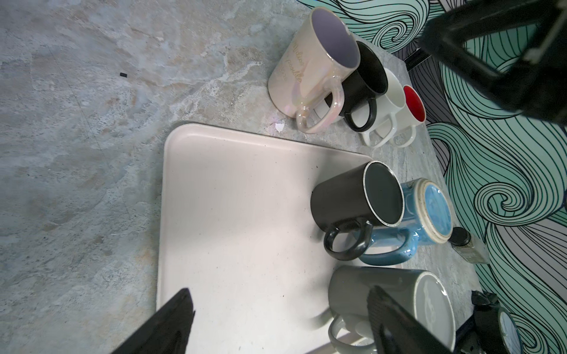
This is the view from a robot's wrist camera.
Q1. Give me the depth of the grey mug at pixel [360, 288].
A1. around 10 inches

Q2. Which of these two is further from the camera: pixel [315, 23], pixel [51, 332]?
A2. pixel [315, 23]

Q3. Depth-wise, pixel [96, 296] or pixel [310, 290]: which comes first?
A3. pixel [96, 296]

